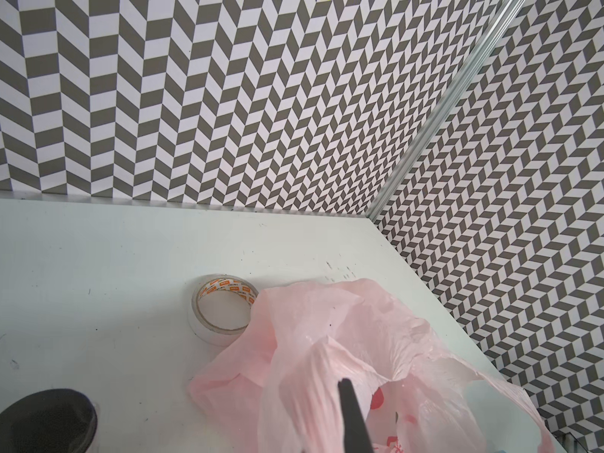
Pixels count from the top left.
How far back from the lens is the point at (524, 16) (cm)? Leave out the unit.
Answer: 55.2
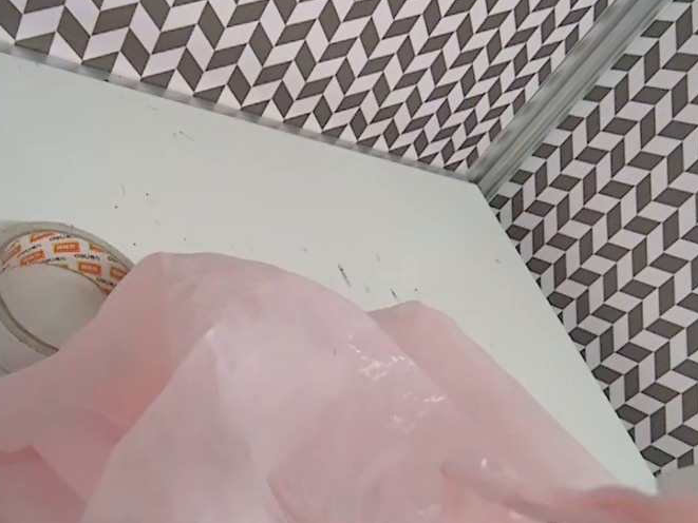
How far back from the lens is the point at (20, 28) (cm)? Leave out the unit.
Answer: 51.0
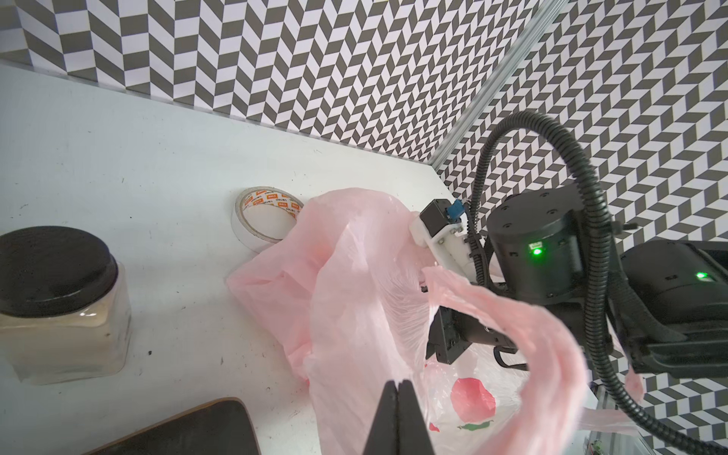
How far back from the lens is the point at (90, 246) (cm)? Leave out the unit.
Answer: 13.6
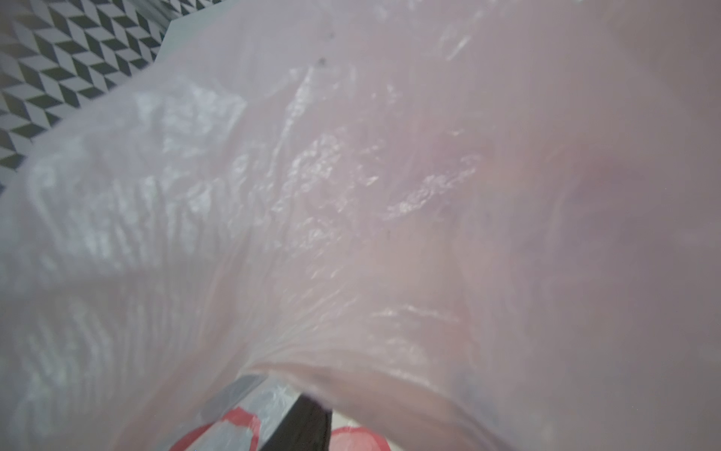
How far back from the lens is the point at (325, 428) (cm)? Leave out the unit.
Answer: 6.5
